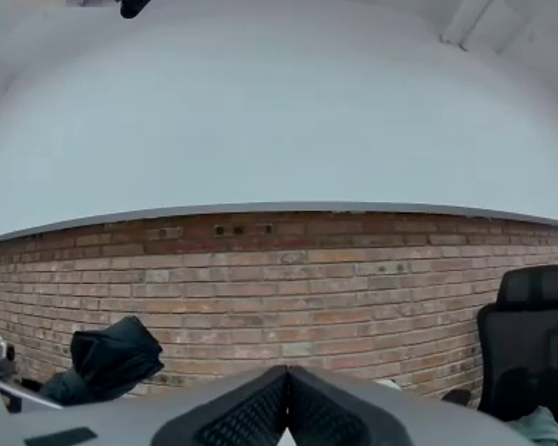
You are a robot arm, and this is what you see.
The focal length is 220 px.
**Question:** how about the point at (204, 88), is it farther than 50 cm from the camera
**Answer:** Yes

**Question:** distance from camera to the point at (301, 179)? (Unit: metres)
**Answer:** 0.742

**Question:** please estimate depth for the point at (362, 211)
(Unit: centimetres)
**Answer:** 84.6

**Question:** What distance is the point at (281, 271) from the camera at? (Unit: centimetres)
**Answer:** 78.3

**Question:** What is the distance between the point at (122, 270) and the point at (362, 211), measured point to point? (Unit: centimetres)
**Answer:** 101.8

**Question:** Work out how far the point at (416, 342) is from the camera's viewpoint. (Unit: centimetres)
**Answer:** 68.8

